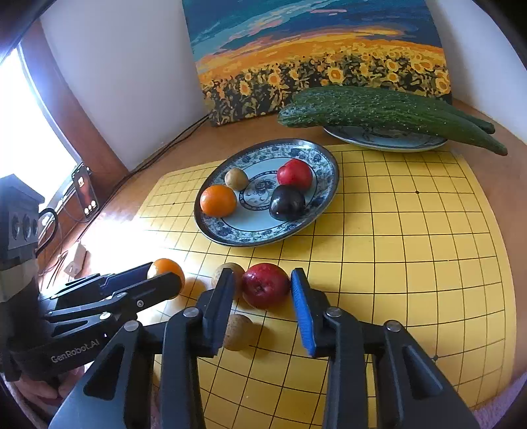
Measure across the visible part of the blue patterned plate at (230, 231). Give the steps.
Real size ≈ 14.3 cm
Edge pixels: (195, 221), (337, 164)
Apparent size = √((337 − 195)² + (221 − 164)²) = 153 px
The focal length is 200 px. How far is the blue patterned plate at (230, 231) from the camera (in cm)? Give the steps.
Distance from the camera = focal length × real size ÷ apparent size = 200 × 14.3 ÷ 153 = 18.7 cm
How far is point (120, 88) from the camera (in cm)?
33.0
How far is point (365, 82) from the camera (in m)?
0.243
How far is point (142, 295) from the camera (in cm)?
10.8
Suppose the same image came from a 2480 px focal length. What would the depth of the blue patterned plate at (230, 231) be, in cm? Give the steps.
Distance from the camera = focal length × real size ÷ apparent size = 2480 × 14.3 ÷ 153 = 231.8 cm
